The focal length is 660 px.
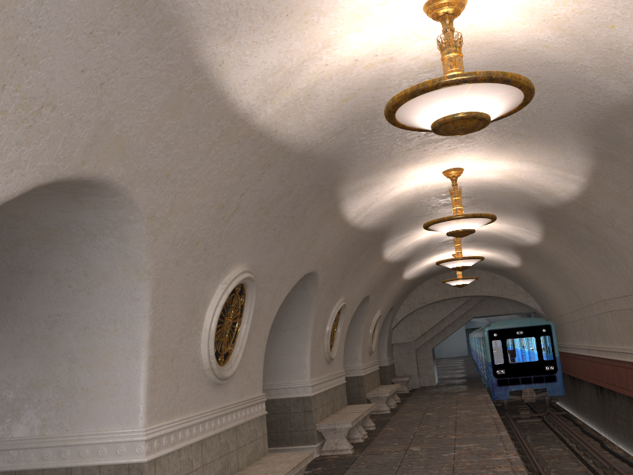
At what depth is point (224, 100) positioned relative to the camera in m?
4.60

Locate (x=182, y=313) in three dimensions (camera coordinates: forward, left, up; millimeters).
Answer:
(5915, 1187, -672)

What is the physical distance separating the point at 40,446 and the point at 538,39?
5144 mm

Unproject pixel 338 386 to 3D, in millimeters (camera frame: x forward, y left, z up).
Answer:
(13444, -439, -2997)

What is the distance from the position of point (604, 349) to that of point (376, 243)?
19.7 ft

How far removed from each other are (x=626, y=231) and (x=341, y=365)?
676 cm

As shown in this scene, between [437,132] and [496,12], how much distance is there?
1.06m

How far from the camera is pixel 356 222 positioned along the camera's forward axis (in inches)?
392

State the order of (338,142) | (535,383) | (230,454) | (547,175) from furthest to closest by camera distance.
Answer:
1. (535,383)
2. (547,175)
3. (230,454)
4. (338,142)

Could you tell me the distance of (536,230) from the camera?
12.8 meters

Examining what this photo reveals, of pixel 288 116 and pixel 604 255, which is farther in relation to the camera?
pixel 604 255

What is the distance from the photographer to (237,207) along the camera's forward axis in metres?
6.08

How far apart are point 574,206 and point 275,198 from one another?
529cm

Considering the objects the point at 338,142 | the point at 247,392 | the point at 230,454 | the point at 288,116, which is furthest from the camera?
the point at 247,392

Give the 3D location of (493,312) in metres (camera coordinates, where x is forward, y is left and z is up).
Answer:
(25.09, -6.70, -2.82)

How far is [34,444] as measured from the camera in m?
5.47

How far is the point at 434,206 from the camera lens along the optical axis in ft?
37.8

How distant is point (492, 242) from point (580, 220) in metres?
5.74

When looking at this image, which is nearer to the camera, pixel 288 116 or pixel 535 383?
pixel 288 116

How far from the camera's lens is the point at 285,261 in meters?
8.30

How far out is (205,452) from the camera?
6.45 m

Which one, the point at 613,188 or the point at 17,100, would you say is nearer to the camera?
the point at 17,100

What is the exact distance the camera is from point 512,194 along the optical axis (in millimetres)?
10617
